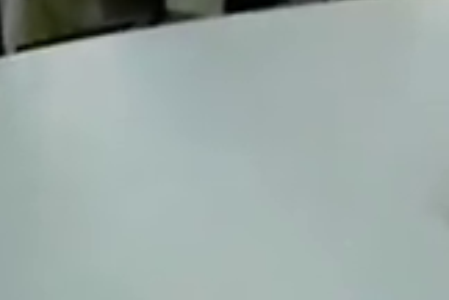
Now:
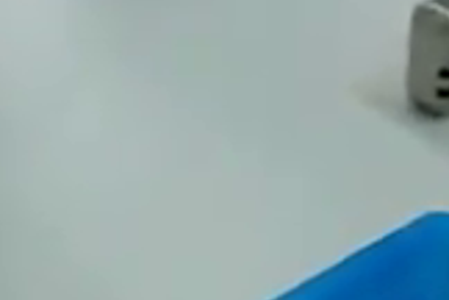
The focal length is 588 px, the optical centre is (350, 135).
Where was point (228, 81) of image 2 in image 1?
[323, 181]
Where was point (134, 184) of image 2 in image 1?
[252, 262]
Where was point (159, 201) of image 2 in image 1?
[275, 279]
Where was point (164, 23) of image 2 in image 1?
[261, 117]
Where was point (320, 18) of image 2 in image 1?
[395, 127]
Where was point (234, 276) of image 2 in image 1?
out of view
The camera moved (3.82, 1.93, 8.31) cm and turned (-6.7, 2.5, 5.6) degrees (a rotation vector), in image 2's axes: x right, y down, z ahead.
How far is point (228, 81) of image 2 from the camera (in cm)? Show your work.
In image 1: (323, 181)
Lens distortion: small
Without the rotation = (323, 181) rotated by (6.7, -2.5, -5.6) degrees = (299, 116)
Disparity in x = 299 - 228 = 71 px
Pixels from centre = 299 - 350 = -51 px
Depth = (focal length * move right - pixels from centre * move ahead) / disparity = (588 * 3.82 - (-51) * 8.31) / 71 = (2246.16 - (-423.81)) / 71 = 2669.97 / 71 = 37.6 cm
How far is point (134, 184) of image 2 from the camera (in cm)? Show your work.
In image 1: (252, 262)
Lens distortion: too large to triangulate
Depth ≈ 28.4 cm
